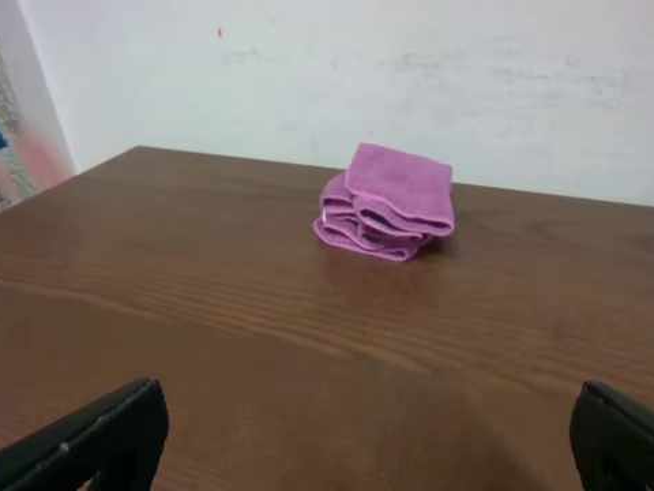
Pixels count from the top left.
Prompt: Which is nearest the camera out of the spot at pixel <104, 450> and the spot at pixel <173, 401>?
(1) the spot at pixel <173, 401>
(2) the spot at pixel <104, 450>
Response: (2) the spot at pixel <104, 450>

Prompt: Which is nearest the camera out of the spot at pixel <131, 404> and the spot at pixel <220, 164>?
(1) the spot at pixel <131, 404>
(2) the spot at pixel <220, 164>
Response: (1) the spot at pixel <131, 404>

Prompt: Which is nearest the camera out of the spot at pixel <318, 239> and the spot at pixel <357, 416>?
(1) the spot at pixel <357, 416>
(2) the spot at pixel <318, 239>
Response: (1) the spot at pixel <357, 416>

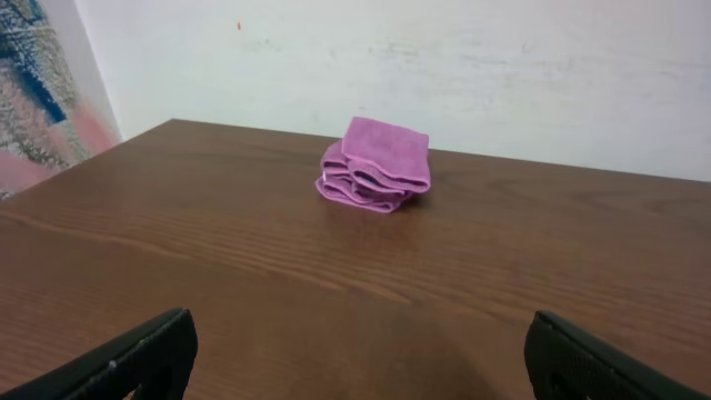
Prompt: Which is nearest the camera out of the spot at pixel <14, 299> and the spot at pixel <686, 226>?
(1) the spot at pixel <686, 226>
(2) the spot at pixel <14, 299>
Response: (2) the spot at pixel <14, 299>

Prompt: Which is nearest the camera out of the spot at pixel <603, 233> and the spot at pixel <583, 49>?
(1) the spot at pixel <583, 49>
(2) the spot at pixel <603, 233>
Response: (2) the spot at pixel <603, 233>

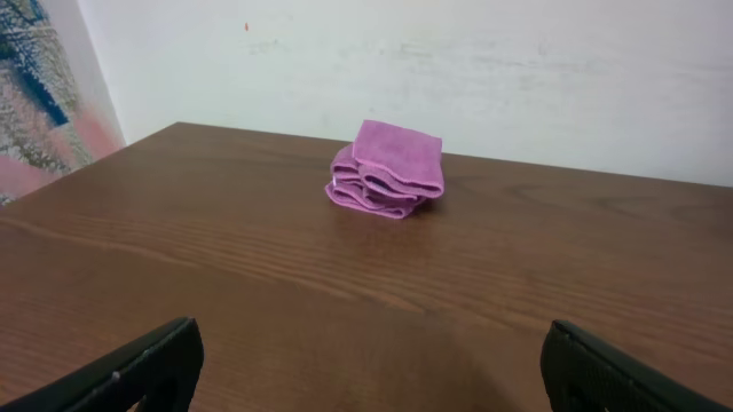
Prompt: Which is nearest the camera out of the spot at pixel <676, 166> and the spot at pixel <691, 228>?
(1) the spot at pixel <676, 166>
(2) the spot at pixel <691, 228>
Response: (2) the spot at pixel <691, 228>

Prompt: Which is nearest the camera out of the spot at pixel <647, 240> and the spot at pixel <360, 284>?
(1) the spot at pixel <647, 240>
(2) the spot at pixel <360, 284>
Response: (2) the spot at pixel <360, 284>

